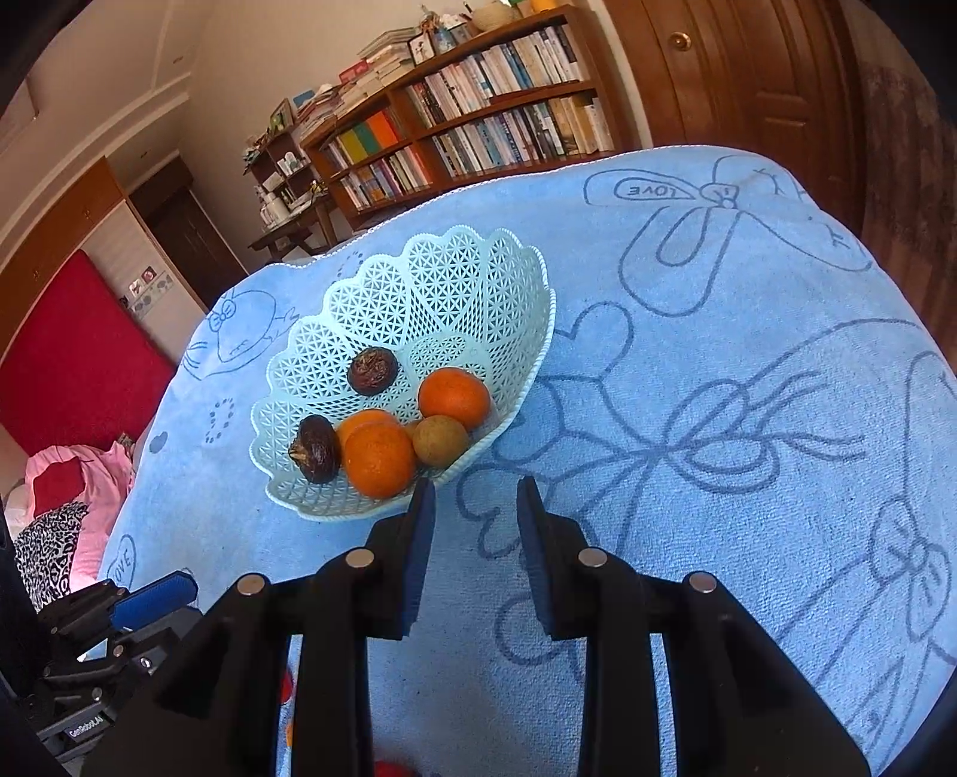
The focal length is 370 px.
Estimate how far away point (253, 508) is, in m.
0.247
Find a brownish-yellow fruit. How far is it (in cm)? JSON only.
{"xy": [440, 438], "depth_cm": 17.2}
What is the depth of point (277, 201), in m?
2.060
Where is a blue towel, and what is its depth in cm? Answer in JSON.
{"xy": [742, 406], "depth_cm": 14.9}
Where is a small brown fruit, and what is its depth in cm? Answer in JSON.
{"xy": [374, 370], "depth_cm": 25.0}
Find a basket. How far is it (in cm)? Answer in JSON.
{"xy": [466, 300], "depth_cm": 26.6}
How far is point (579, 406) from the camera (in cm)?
19.0
